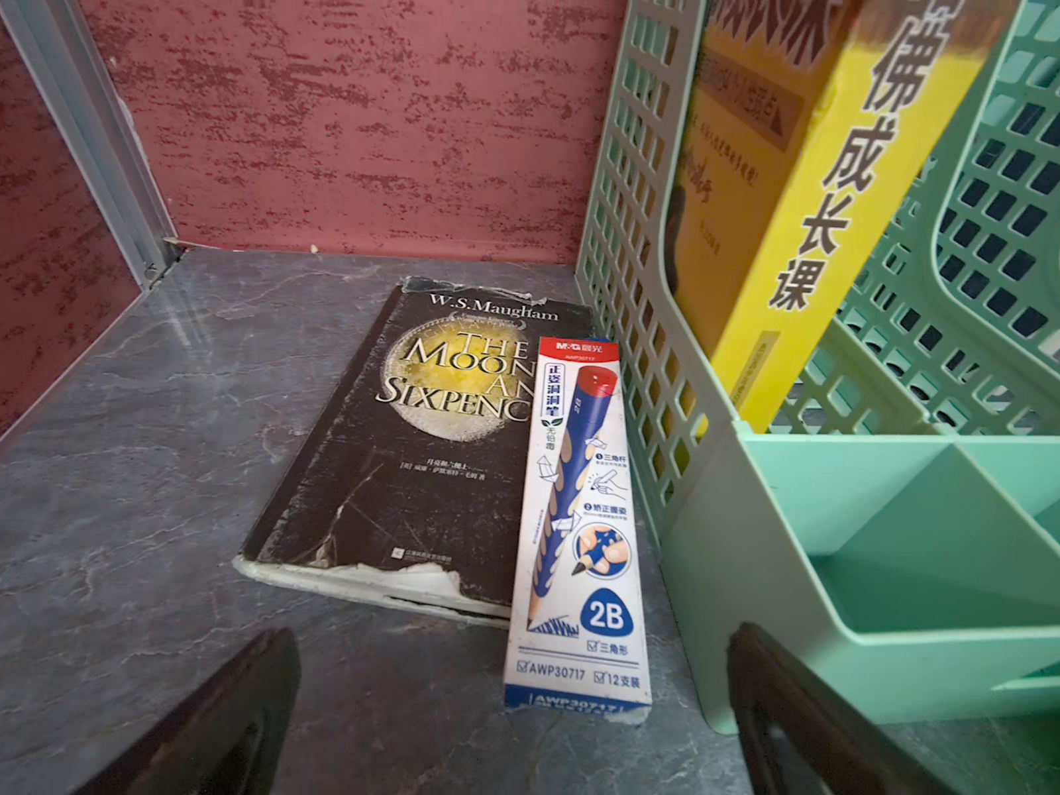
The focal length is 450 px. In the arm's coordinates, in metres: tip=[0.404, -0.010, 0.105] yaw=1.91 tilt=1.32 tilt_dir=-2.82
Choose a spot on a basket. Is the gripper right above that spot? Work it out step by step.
Basket: pixel (966, 531)
Going straight down, the gripper lands at: (488, 761)
Offset right in the picture ≈ 0.160 m
Offset up in the picture ≈ 0.047 m
Picture right, in the arm's axes = (cos(yaw), sin(yaw)) = (cos(1.91), sin(1.91)) = (-0.333, 0.943)
Picture up, in the arm's axes = (-sin(yaw), cos(yaw)) = (-0.943, -0.333)
Move = offset right · picture right + offset up · picture up = 0.160 · (-0.333, 0.943) + 0.047 · (-0.943, -0.333) = (-0.098, 0.135) m
Goal = tip + move = (0.404, -0.010) + (-0.098, 0.135) = (0.306, 0.125) m
Length of the move = √((-0.098)² + 0.135²) = 0.167 m
Lined up (within 0.02 m)? 0.167 ≥ 0.02, so no
